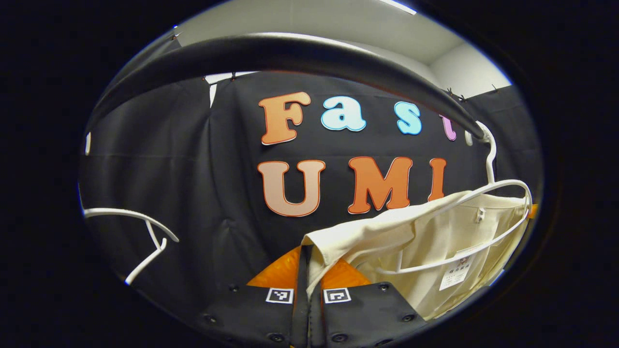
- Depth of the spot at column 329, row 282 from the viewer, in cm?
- 7.6cm
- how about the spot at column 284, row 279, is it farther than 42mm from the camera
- yes
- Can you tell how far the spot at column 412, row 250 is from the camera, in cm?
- 14.7cm
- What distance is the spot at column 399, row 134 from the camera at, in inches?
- 27.2in
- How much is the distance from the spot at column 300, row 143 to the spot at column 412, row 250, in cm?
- 66.8cm
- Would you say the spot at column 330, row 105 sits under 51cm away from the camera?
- no
